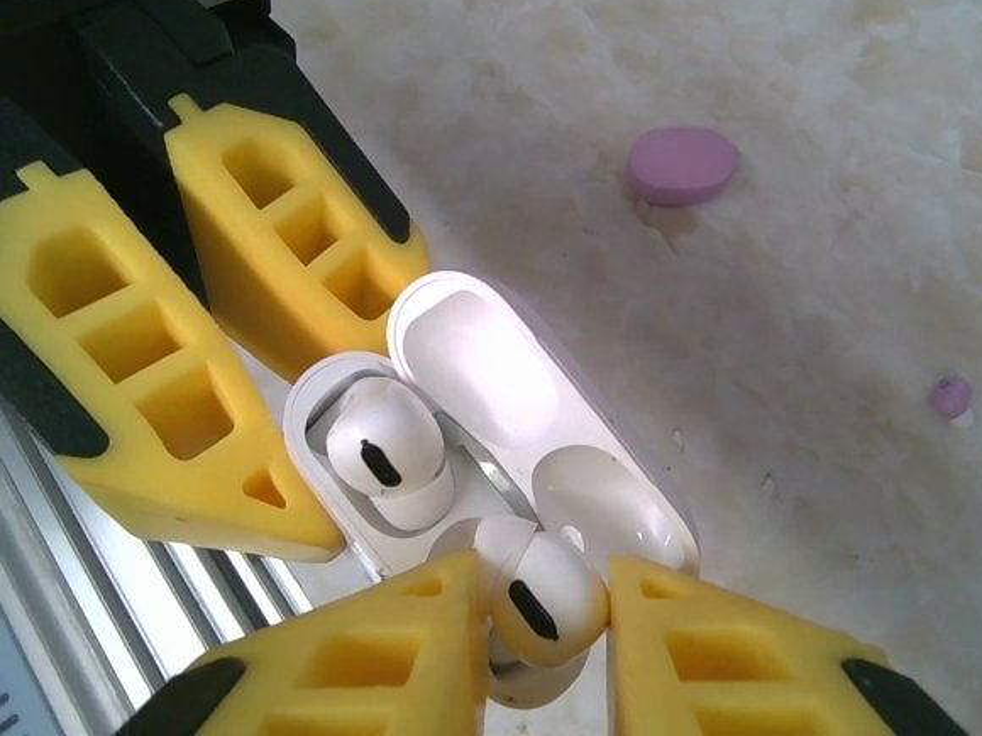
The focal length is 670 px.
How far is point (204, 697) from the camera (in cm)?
5.8
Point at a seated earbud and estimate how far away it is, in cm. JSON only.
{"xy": [386, 452], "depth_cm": 8.7}
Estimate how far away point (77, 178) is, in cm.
9.3
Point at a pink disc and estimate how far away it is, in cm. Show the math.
Location: (683, 163)
Edges: (628, 167), (737, 167)
Apparent span = 737 - 628 = 109 px
Physical span ≈ 6.0 cm
Distance = focal length * physical span / apparent span = 670 * 6.0 / 109 = 36.9 cm
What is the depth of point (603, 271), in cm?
37.7
